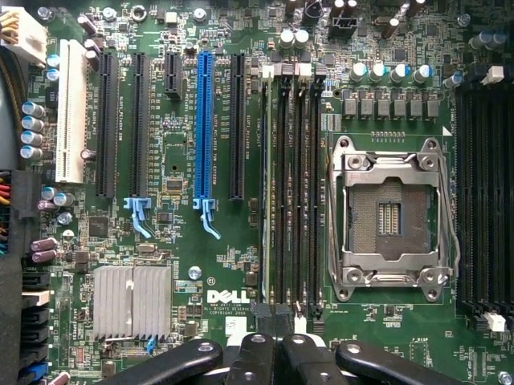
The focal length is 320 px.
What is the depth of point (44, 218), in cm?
19.8
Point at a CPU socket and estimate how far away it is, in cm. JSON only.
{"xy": [389, 224], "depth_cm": 19.8}
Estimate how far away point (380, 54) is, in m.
0.203
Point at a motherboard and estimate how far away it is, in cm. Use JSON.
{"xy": [239, 158], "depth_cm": 19.6}
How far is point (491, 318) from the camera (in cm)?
18.2
